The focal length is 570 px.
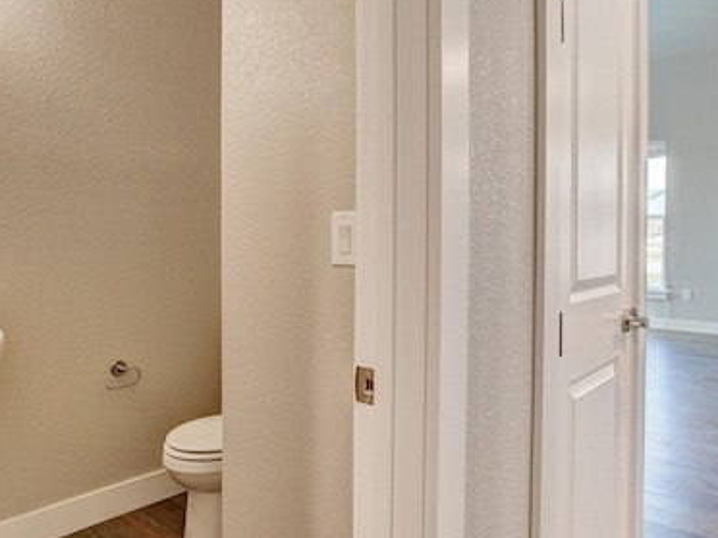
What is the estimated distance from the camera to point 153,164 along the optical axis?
2429 mm

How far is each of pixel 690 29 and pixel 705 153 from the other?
1421 mm

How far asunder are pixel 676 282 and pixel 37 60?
7076 millimetres

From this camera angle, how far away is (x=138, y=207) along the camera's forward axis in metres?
2.39

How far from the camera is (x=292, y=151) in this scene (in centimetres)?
138

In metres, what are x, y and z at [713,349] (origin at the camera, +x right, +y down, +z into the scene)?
(3.34, 0.76, 5.87)

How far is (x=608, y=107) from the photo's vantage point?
148 centimetres

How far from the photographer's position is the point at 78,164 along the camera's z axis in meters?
2.17

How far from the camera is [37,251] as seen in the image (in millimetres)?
2066

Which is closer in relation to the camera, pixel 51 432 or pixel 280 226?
pixel 280 226

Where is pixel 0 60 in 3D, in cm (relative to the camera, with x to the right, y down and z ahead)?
(-130, -76, 193)

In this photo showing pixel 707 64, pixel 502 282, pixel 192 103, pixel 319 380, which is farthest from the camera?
pixel 707 64

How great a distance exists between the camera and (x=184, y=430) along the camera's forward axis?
82.7 inches

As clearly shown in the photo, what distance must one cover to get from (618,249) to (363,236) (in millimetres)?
988

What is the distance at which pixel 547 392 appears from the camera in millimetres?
1175

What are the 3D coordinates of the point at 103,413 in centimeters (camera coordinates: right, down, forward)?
(-106, 60, 230)

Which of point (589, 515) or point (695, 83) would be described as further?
point (695, 83)

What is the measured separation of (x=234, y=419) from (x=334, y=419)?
380 millimetres

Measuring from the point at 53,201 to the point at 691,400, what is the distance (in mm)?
4143

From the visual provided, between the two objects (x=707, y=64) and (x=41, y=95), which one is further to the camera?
(x=707, y=64)

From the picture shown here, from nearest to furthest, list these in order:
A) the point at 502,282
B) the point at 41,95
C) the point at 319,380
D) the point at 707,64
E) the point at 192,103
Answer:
the point at 502,282 → the point at 319,380 → the point at 41,95 → the point at 192,103 → the point at 707,64

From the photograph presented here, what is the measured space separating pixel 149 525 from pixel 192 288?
3.30 feet

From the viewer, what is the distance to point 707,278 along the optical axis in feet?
22.5
